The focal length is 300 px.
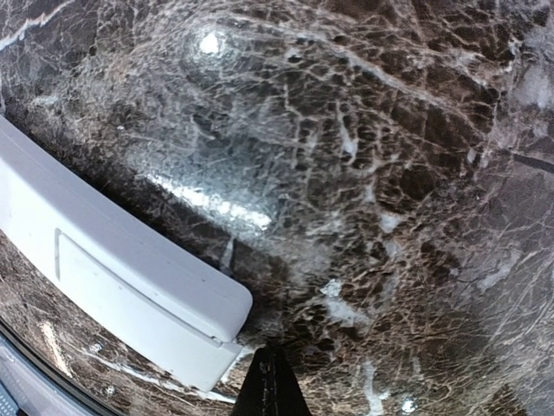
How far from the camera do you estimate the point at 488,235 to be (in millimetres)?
62

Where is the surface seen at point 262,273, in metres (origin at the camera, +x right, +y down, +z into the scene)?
(-0.002, 0.018, 0.083)

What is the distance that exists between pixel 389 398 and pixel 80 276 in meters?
0.115

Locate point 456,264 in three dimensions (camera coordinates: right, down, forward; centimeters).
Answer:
(5.0, 1.5, 6.7)

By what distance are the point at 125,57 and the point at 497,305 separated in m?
0.131

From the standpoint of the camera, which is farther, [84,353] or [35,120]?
[84,353]

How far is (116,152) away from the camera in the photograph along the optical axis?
0.082 m

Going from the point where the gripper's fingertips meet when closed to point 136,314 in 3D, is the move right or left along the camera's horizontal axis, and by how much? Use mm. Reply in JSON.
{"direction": "left", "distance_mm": 37}

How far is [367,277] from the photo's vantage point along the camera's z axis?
75 mm

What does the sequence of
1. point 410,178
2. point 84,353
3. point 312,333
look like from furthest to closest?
1. point 84,353
2. point 312,333
3. point 410,178

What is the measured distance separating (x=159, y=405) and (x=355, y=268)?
0.466 ft

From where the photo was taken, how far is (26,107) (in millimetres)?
88

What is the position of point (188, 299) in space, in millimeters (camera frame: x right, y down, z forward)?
(-20, 22, 69)

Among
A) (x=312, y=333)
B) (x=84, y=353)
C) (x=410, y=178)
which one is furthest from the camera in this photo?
(x=84, y=353)

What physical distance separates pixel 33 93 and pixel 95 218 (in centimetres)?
6.5

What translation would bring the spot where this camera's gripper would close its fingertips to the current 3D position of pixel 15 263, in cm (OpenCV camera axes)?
(-15.4, -1.9, 3.8)

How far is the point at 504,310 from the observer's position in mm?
67

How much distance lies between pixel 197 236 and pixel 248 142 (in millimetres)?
32

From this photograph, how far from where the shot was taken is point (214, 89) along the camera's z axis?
0.068 meters

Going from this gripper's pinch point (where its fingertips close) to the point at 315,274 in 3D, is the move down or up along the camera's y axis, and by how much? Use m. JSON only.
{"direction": "up", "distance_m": 0.034}

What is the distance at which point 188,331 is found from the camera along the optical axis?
69 millimetres

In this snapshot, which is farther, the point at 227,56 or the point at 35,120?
the point at 35,120

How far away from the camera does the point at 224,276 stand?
82 millimetres

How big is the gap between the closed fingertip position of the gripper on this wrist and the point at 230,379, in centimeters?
2.7

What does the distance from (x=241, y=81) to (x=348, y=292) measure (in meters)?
0.062

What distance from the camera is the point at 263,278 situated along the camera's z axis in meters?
0.084

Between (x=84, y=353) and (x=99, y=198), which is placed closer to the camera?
(x=99, y=198)
